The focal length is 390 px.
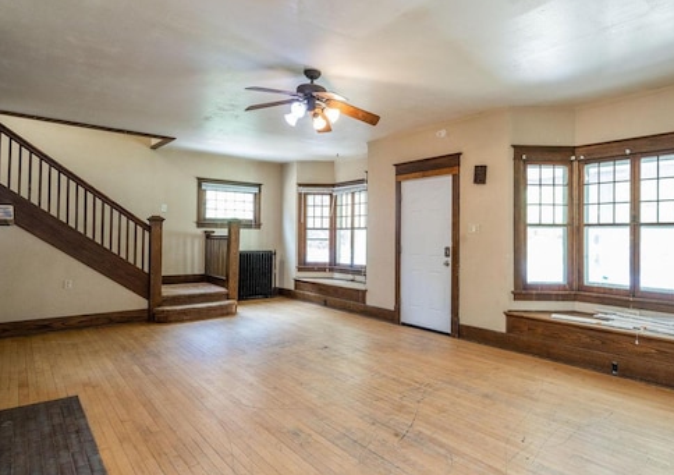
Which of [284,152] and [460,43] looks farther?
[284,152]

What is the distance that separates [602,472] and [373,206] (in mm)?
4925

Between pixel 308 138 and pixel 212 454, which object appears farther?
pixel 308 138

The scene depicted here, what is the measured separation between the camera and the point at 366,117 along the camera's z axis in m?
3.83

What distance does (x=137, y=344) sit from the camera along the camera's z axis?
196 inches

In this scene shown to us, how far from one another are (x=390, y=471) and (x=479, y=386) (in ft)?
5.15

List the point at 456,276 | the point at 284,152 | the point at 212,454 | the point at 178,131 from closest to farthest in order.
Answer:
the point at 212,454
the point at 456,276
the point at 178,131
the point at 284,152

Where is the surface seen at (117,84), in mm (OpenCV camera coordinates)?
(-2327, -1639, 4590)

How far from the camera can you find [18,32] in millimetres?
3576

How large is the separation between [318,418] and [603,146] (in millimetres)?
4246

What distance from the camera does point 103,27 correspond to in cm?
338

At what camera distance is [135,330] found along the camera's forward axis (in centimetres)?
571

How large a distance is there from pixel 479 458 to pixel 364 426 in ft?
2.70

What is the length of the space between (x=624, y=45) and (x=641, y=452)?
10.1 ft

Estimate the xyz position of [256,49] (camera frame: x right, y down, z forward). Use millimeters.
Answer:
(-662, -1606, 3532)

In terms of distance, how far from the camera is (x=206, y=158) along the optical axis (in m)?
8.30

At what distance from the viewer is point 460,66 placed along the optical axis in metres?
3.63

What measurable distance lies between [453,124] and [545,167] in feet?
4.46

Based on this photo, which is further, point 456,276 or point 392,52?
point 456,276

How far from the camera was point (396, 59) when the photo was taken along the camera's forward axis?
3.57 meters

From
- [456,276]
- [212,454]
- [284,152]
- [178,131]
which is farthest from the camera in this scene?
[284,152]

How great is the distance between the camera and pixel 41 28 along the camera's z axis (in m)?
3.48

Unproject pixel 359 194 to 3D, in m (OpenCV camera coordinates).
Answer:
(0.50, -0.84, 7.79)
